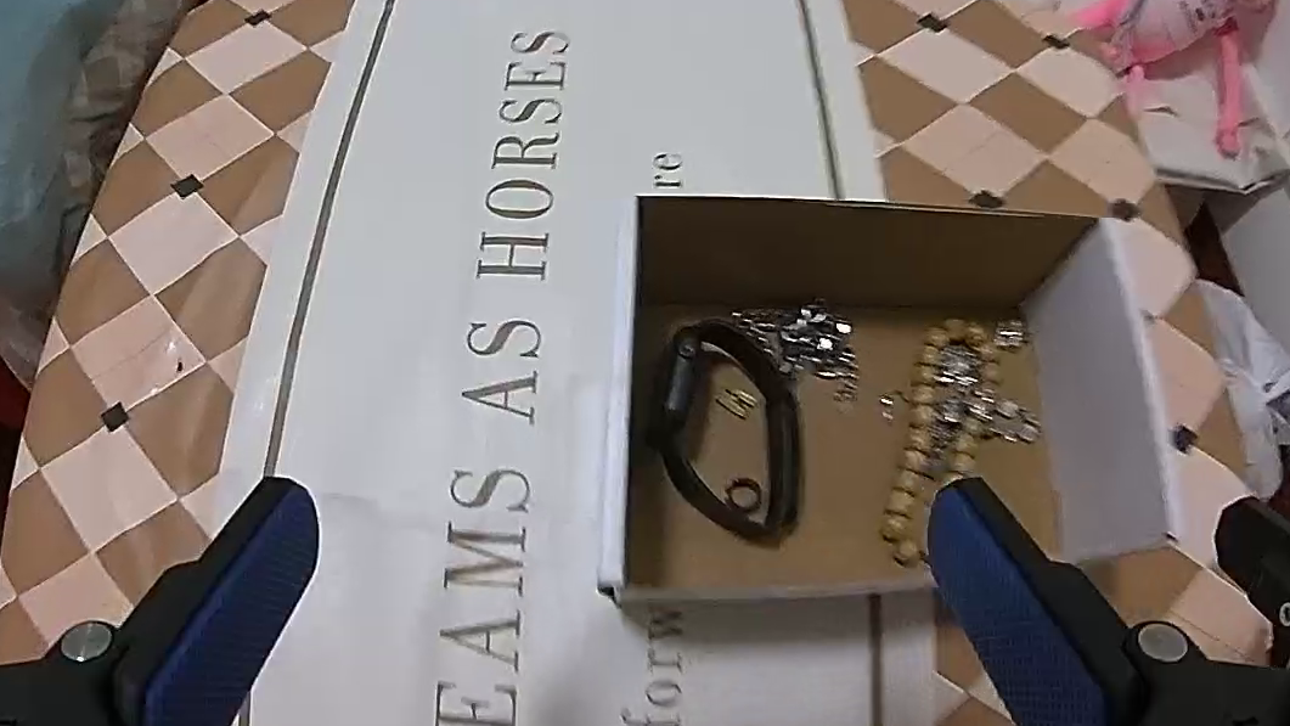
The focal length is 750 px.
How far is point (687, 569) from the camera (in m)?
0.242
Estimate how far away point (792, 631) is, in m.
0.232
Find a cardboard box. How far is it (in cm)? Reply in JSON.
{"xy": [1096, 490], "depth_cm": 22.3}
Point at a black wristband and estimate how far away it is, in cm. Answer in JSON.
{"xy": [689, 353], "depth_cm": 24.7}
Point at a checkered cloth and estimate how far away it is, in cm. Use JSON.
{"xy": [993, 106], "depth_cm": 34.8}
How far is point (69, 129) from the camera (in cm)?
35.8
